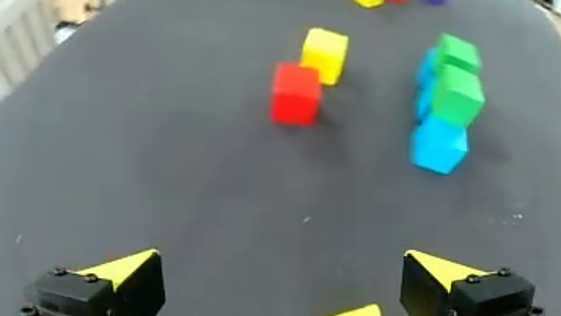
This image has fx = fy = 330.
Query: Is the red cube near [296, 88] too wide to go between the gripper's fingers at their full opening of 1.9 centimetres?
[A] Yes
[B] No
Result: [A]
Query: The green cube near [458, 99] stays where it is. Does the red cube near [296, 88] need to be moved left or right to reach it?
[A] right
[B] left
Result: [A]
